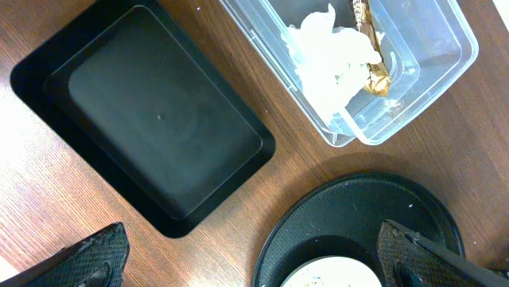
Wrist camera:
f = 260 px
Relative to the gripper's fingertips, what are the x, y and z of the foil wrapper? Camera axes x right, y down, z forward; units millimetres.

(175, -116, 272)

